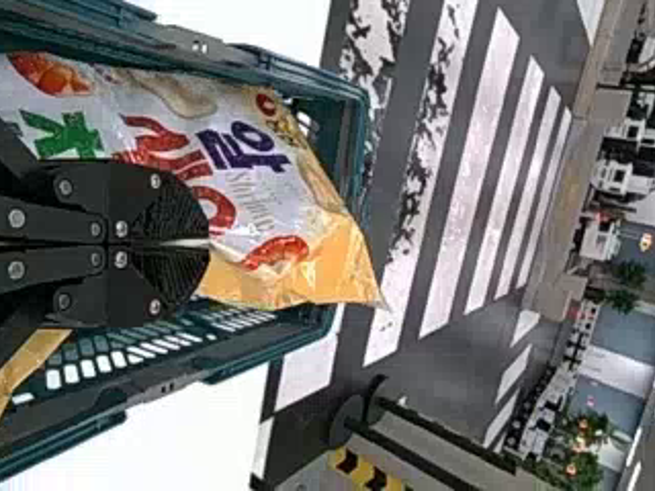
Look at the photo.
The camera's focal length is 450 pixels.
[request] Depth estimate for point <416, 348>, please. Roughly is fine.
[reply] The camera is 3.2 m from point <416, 348>.
[request] Could you estimate how far point <453, 60> is from the camera? Roughly is fine.
[reply] About 2.4 m from the camera.
[request] Distance from camera: which is greater, point <527, 365> or point <334, 361>?
[reply] I think point <527, 365>.
